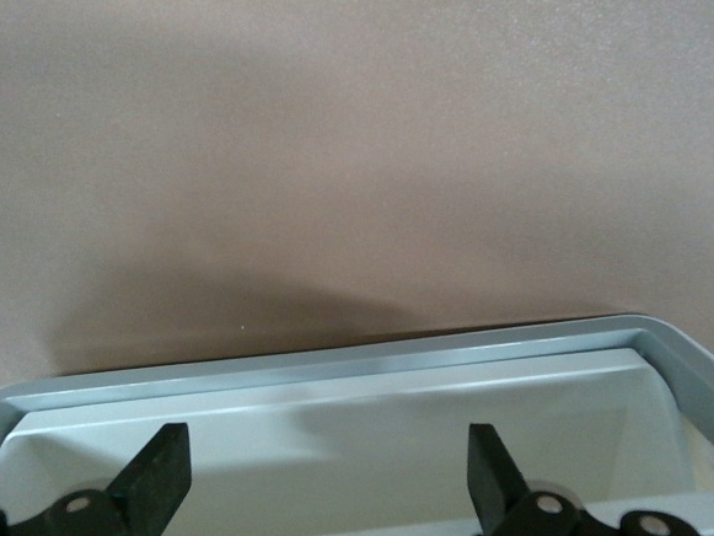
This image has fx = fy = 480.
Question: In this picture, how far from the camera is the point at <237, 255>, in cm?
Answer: About 18.6 centimeters.

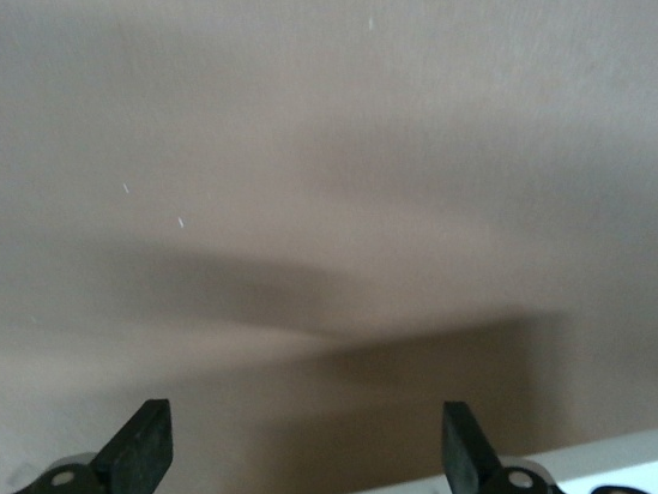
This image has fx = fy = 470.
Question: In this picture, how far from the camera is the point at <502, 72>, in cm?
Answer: About 18.2 centimeters.

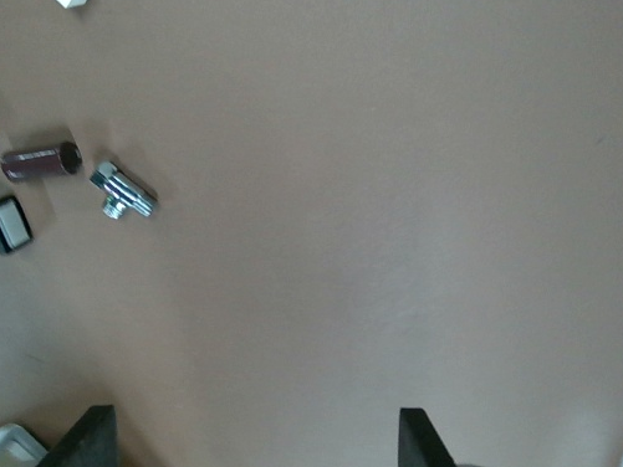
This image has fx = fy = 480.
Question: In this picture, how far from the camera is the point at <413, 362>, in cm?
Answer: About 47.9 centimeters.

